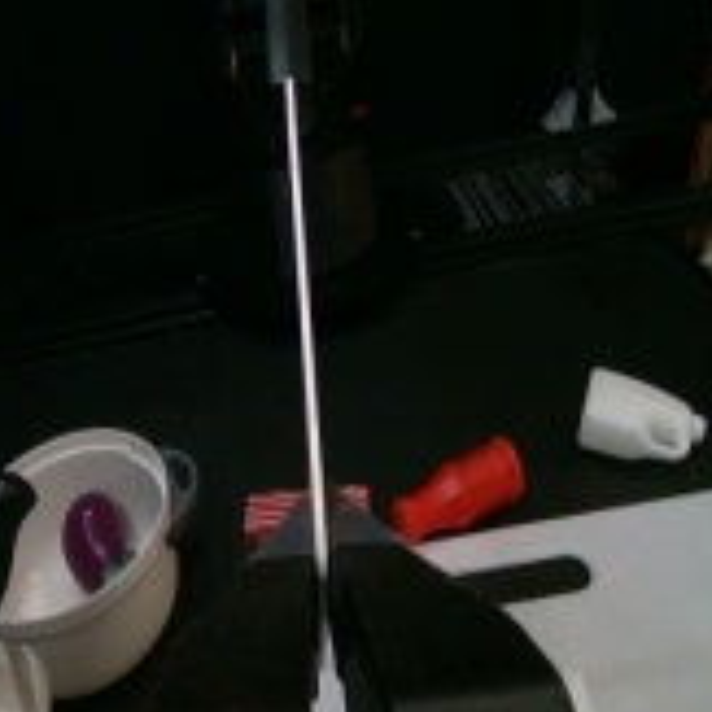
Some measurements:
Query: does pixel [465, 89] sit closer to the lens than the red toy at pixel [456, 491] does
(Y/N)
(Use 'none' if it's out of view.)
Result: N
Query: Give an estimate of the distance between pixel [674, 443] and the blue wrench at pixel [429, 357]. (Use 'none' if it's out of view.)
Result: none
